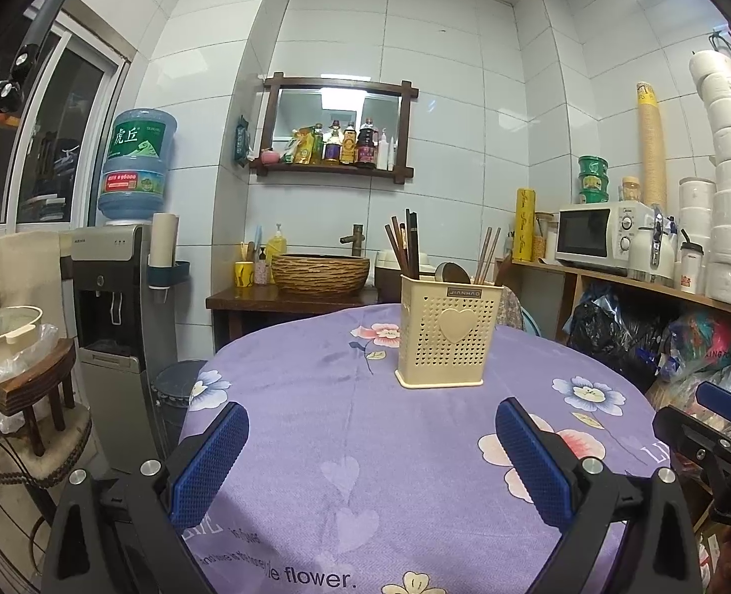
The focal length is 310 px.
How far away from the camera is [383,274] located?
1040 millimetres

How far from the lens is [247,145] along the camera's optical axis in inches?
42.86

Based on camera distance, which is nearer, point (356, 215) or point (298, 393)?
point (298, 393)

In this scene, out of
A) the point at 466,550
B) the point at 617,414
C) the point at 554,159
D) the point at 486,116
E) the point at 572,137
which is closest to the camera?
the point at 466,550

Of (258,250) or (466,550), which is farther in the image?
(258,250)

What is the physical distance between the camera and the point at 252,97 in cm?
114.8

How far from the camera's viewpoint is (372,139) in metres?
1.288

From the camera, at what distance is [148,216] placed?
2.723ft

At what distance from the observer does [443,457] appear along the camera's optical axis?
26.9 cm

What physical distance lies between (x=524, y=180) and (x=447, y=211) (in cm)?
53.8

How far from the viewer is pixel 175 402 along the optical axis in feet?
2.503

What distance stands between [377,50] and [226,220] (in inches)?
48.55

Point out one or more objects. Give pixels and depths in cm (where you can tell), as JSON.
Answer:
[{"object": "round purple flowered table", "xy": [321, 430], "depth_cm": 30.6}, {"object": "woven basin", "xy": [321, 272], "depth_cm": 103.9}, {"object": "cream perforated utensil holder", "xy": [447, 330], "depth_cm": 41.2}, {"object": "spoon", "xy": [452, 273], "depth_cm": 41.5}, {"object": "water dispenser", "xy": [116, 289]}]

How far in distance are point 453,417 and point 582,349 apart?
73.7 cm

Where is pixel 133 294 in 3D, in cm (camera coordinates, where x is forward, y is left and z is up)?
(74.7, 71.4, 1.9)

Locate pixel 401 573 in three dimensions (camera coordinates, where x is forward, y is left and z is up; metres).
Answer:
(0.137, -0.022, -0.178)

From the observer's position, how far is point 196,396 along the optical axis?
335 mm

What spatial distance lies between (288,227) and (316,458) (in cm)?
129.8
